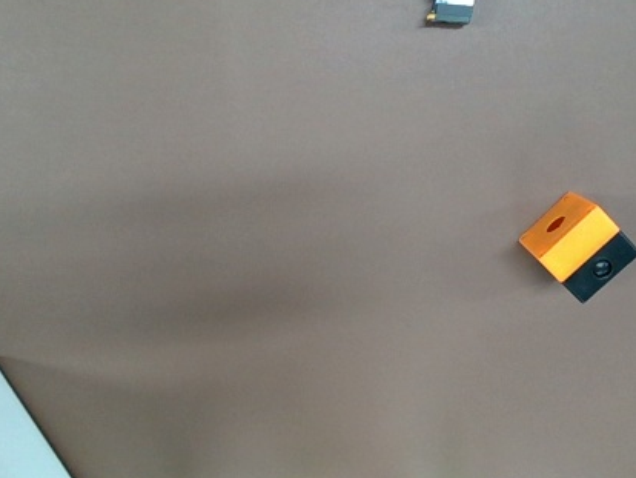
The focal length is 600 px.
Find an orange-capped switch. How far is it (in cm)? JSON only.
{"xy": [573, 240], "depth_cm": 54.4}
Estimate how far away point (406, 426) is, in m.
0.690
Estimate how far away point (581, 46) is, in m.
0.561
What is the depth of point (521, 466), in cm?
70.9
